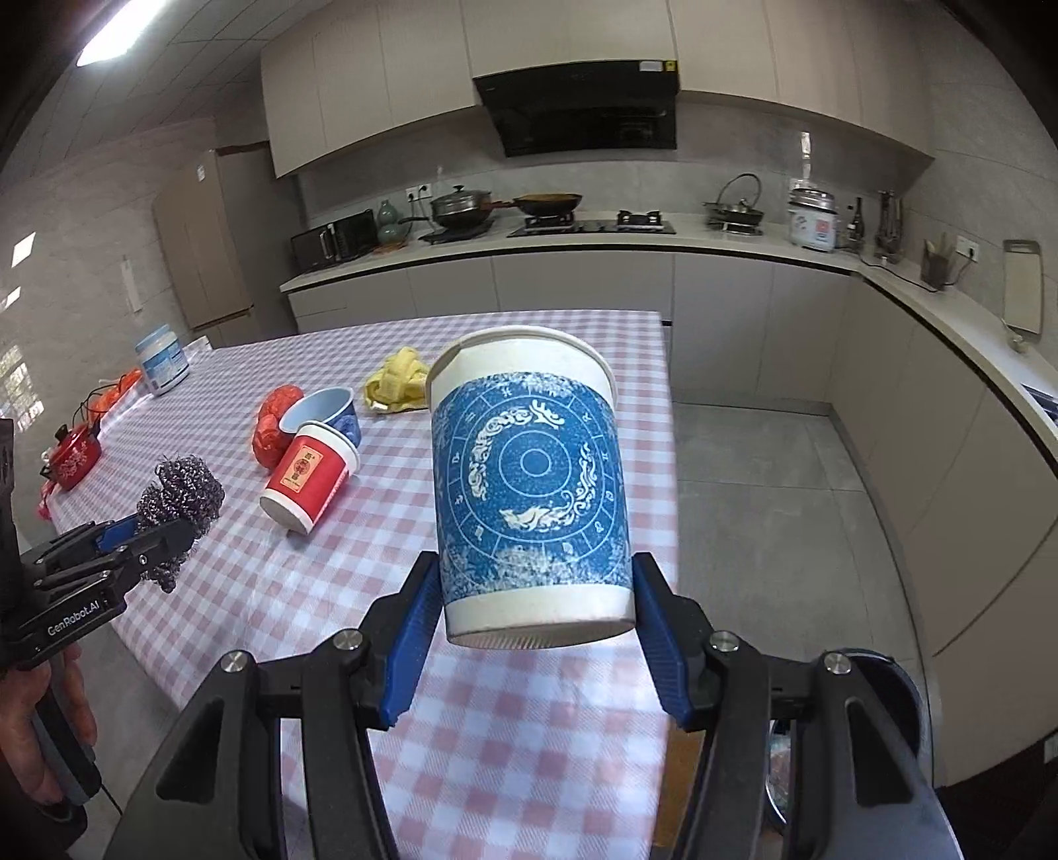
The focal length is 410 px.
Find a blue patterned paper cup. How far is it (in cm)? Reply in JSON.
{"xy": [527, 458], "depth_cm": 9.5}
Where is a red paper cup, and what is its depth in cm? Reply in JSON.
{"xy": [321, 458], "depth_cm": 29.9}
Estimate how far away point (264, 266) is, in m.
1.813
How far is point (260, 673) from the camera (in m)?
0.063
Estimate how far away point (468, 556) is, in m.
0.089
